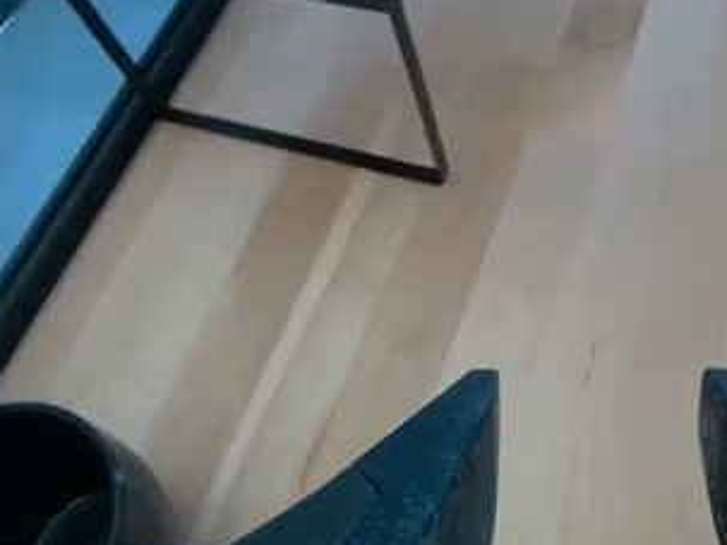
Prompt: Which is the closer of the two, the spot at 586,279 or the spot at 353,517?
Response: spot at 353,517

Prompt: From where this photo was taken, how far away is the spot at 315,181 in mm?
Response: 496

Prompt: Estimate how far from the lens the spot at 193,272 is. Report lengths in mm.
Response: 485

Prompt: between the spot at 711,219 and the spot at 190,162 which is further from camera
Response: spot at 190,162

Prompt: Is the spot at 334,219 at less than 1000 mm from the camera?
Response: Yes

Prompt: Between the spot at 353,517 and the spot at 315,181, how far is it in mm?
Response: 437

